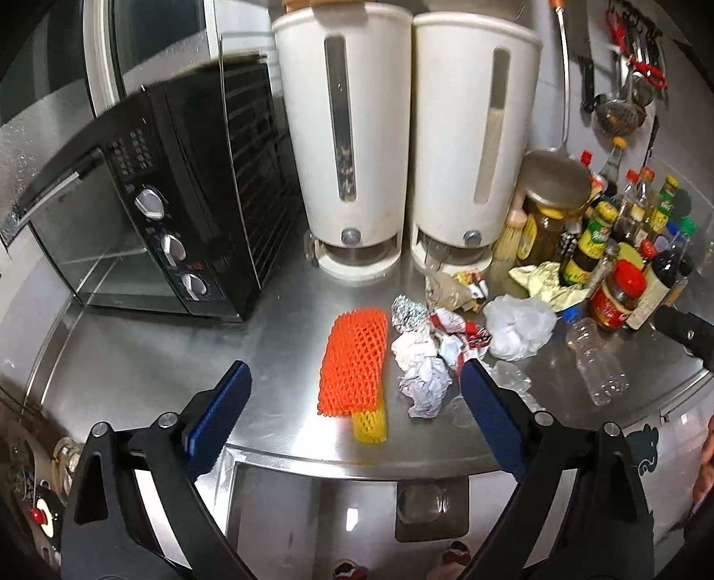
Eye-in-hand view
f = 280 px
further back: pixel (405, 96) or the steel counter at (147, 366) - the steel counter at (147, 366)
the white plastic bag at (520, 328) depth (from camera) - 28.9 centimetres
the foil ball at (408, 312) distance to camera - 36.0 centimetres
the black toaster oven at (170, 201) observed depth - 23.1 centimetres
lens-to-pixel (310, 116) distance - 26.0 centimetres
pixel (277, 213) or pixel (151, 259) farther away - pixel (277, 213)
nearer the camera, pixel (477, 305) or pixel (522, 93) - pixel (522, 93)
